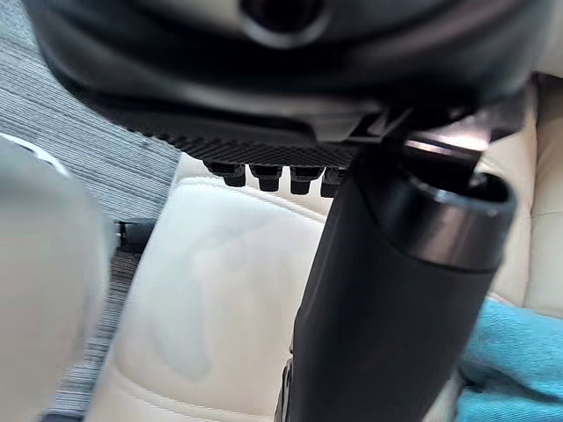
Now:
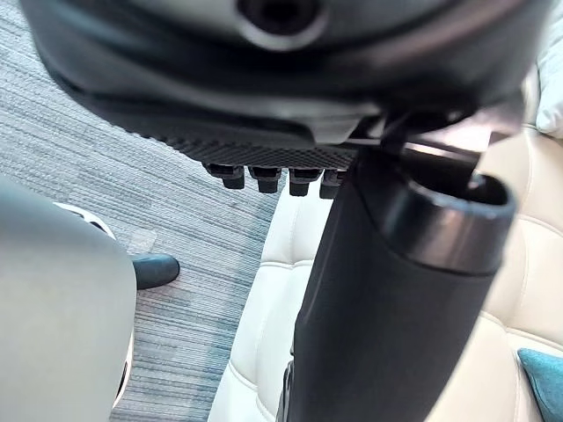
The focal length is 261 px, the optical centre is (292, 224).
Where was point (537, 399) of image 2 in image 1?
hidden
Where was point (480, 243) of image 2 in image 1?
on the gripper
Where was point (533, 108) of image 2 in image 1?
hidden
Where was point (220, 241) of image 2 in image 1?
[129, 183]
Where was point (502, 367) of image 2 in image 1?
hidden
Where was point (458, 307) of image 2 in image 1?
on the gripper
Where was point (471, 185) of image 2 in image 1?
on the gripper
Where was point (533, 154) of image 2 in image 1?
hidden
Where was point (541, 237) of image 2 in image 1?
hidden
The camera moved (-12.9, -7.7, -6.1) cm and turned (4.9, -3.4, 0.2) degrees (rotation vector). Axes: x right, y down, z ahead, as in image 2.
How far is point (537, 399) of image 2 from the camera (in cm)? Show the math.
Same point in image 1: hidden, so can't triangulate
Depth by eye ≈ 36.9 cm
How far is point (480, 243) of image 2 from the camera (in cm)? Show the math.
Same point in image 1: it moves with the camera, so can't triangulate
Depth by eye ≈ 4.5 cm
